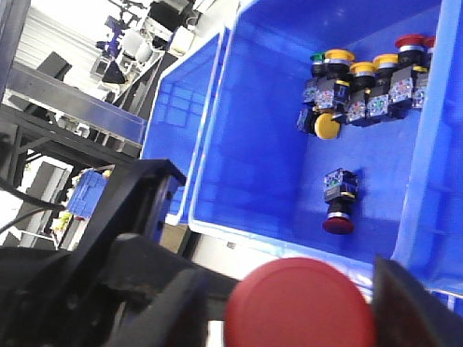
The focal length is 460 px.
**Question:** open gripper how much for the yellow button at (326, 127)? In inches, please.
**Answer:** 1.5 inches, roughly.

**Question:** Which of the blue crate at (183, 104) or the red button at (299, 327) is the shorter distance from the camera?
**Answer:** The red button is closer.

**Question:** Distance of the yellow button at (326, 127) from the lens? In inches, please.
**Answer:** Depth: 25.3 inches.

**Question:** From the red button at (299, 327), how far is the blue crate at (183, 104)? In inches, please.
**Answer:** That's roughly 40.9 inches.

